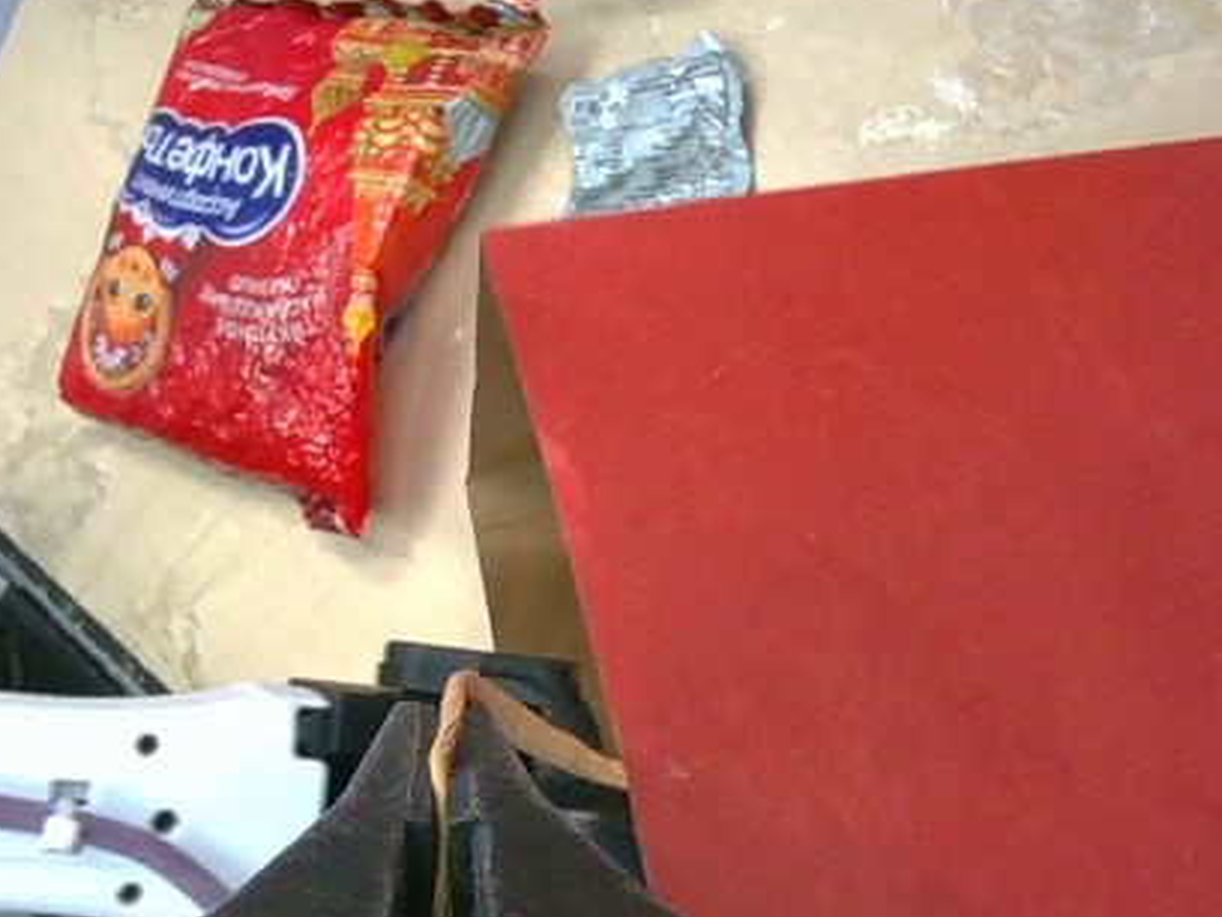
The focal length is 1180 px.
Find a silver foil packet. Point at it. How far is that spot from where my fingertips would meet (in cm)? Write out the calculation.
Where the fingertips would meet: pixel (442, 722), depth ~ 15.0 cm
Silver foil packet: pixel (654, 130), depth ~ 47.0 cm
Forward = object depth - fingertip depth = 47.0 - 15.0 = 32.0 cm
Right of the fingertips ~ 8.3 cm
Down from the fingertips ~ -20.3 cm
Distance = sqrt(forward**2 + right**2 + down**2) = sqrt(32.0**2 + 8.3**2 + (-20.3)**2) = 38.8 cm
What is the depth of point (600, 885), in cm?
8.8
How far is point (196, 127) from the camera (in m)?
0.541
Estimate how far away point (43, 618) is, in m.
0.644
